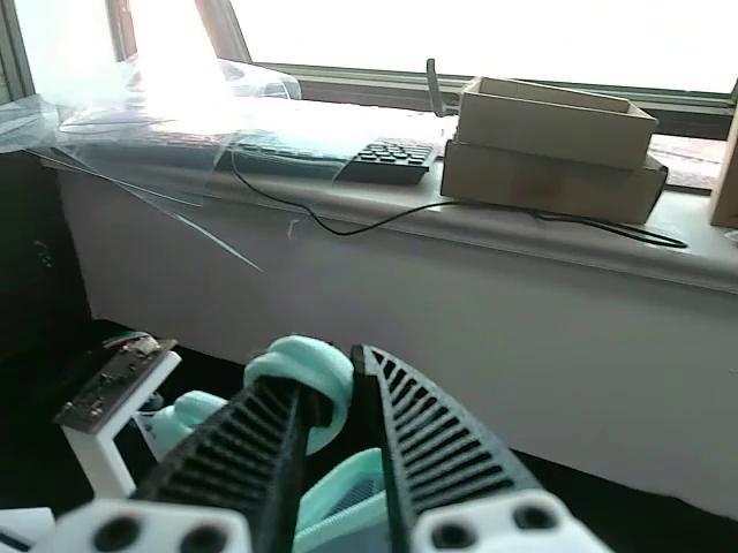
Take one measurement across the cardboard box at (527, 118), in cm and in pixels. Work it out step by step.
True size ~ 15.3 cm
Edge pixels: (460, 107), (649, 138)
Size in pixels = sqrt((649 - 460)**2 + (138 - 107)**2) = 192 px
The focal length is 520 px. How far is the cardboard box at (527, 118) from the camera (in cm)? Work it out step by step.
Depth = focal length * true size / size in pixels = 520 * 15.3 / 192 = 41.4 cm
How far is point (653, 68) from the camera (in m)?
0.845
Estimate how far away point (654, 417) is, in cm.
47.7
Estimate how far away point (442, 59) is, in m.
0.922
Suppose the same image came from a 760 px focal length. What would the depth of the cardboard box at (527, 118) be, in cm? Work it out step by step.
Depth = focal length * true size / size in pixels = 760 * 15.3 / 192 = 60.6 cm
